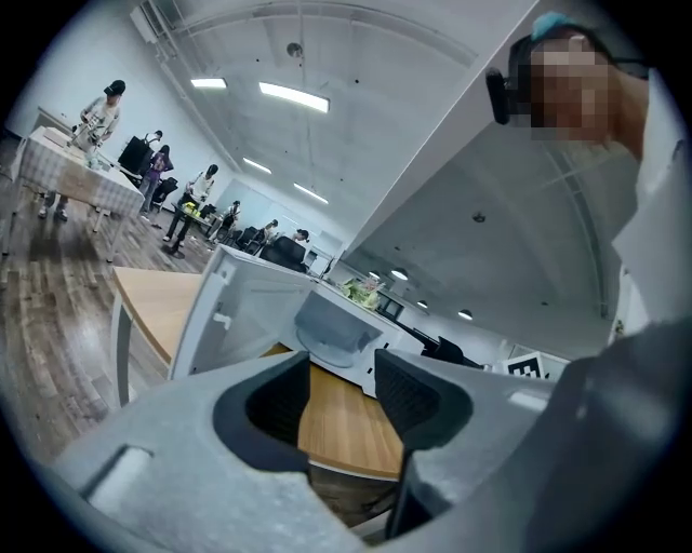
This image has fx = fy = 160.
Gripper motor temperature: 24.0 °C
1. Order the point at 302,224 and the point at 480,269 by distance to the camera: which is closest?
The point at 480,269
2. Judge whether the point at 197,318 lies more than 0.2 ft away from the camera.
Yes
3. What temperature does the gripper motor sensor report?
24.0 °C
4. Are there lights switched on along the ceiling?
Yes, several ceiling lights are on.
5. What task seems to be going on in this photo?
A gripper appears to be used to open or close the door of a white box-shaped appliance.
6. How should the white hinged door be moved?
Swing it gently along its hinge.
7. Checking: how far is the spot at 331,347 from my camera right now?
About 2.0 ft
